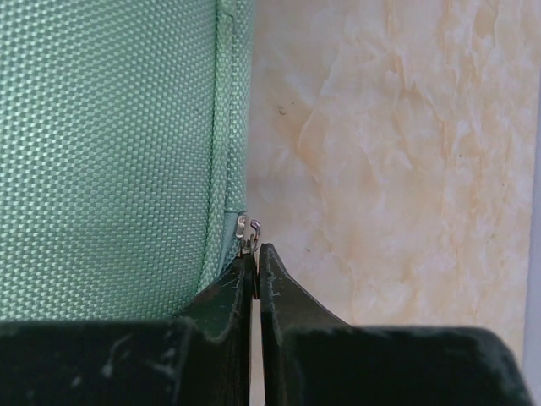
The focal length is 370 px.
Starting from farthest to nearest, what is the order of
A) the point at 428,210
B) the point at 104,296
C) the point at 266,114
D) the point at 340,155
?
the point at 428,210 → the point at 340,155 → the point at 266,114 → the point at 104,296

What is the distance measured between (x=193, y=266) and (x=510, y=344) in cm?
34.9

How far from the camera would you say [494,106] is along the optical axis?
302mm

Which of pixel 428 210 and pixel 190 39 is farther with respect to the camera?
pixel 428 210

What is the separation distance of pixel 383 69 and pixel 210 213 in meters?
0.184

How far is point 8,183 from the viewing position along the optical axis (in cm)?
9.7

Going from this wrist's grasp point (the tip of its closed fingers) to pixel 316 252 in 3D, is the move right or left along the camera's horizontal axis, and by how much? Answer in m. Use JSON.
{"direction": "right", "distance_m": 0.034}

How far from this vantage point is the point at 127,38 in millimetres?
104

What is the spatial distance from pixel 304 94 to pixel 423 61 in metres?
0.105

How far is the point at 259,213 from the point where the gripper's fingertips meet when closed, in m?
0.066

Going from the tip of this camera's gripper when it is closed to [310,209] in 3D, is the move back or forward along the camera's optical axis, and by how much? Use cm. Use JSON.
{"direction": "forward", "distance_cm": 7.9}

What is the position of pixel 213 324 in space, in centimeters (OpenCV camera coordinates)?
(-1.2, 2.5, 7.6)

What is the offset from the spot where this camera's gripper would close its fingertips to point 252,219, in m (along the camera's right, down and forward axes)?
(-0.005, -0.012, 0.060)

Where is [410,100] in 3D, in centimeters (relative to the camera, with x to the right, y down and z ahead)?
(9.9, -7.3, 25.9)

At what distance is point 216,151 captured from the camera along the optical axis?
0.120 m

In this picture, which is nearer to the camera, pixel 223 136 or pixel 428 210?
pixel 223 136

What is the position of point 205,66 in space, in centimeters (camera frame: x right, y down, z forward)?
(-2.0, -4.3, 11.5)

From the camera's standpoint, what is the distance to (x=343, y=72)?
0.761ft

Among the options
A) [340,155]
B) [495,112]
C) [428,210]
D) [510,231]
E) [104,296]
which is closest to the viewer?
[104,296]

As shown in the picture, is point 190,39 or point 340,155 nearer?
point 190,39

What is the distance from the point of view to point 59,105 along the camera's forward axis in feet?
0.327

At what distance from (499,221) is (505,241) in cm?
2.1

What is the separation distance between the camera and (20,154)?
9.7 cm

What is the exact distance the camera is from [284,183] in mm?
219

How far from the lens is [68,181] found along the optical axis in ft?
0.333

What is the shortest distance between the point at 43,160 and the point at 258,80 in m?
0.134

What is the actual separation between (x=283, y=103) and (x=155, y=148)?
0.397 ft
